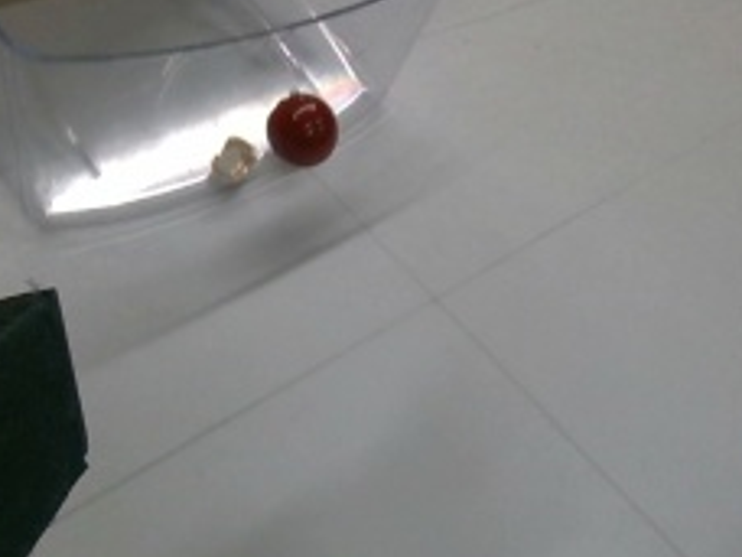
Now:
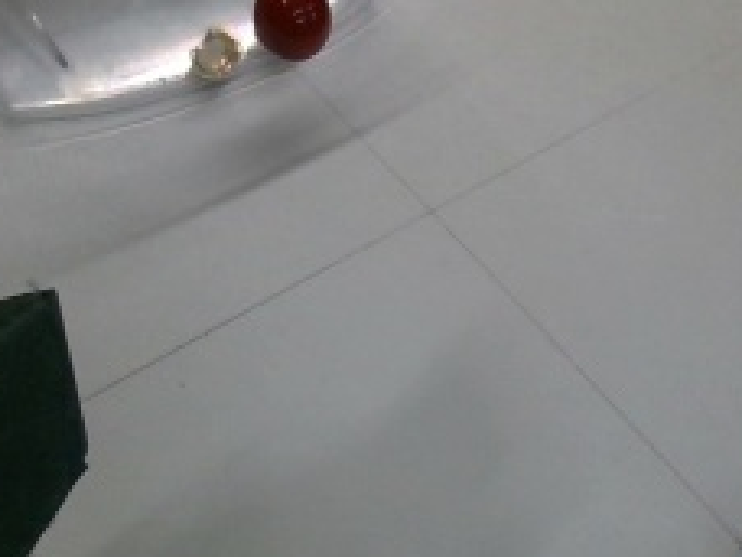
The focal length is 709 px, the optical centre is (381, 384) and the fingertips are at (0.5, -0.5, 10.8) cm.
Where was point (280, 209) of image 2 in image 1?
[292, 301]
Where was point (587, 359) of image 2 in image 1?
[585, 438]
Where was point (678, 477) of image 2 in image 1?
[677, 553]
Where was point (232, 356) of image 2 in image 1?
[246, 444]
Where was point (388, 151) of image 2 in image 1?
[394, 242]
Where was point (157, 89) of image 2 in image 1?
[180, 193]
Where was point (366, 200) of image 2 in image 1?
[373, 290]
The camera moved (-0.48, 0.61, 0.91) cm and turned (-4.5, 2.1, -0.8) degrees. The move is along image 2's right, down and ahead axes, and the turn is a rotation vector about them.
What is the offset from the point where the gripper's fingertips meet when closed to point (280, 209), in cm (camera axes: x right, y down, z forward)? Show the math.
In image 1: (292, 301)
Lens distortion: small
Without the rotation = (292, 301) rotated by (4.5, -2.1, 0.8) degrees = (266, 242)
Parallax in y = 242 - 209 = 33 px
Pixels from centre = 242 - 384 = -142 px
Depth = (focal length * move down - pixels from centre * move ahead) / parallax = (709 * 0.61 - (-142) * 0.91) / 33 = (432.49 - (-129.22)) / 33 = 561.71 / 33 = 17.0 cm
Right of the camera = (x - centre x) * depth / focal length = (280 - 381) * 17.0 / 709 = -2.4 cm
Down from the camera = (y - centre y) * depth / focal length = (209 - 384) * 17.0 / 709 = -4.2 cm
From the fingertips = (right, down, depth) - fingertips = (-2.4, -4.2, 17.0) - (0.5, -0.5, 10.8) = (-2.9, -3.7, 6.2) cm
Would closing now pinch that exact spot? no
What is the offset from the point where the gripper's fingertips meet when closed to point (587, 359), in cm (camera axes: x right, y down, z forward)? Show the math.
In image 1: (585, 438)
Lens distortion: small
Without the rotation = (585, 438) rotated by (4.5, -2.1, 0.8) degrees = (556, 385)
Parallax in x = 556 - 587 = -31 px
Pixels from centre = 556 - 381 = 175 px
Depth = (focal length * move right - pixels from centre * move ahead) / parallax = (709 * (-0.48) - 175 * 0.91) / (-31) = (-340.32 - 159.25) / (-31) = -499.57 / (-31) = 16.1 cm
Right of the camera = (x - centre x) * depth / focal length = (587 - 381) * 16.1 / 709 = 4.7 cm
Down from the camera = (y - centre y) * depth / focal length = (359 - 384) * 16.1 / 709 = -0.6 cm
From the fingertips = (right, down, depth) - fingertips = (4.7, -0.6, 16.1) - (0.5, -0.5, 10.8) = (4.2, -0.1, 5.3) cm
Would closing now pinch that exact spot? no
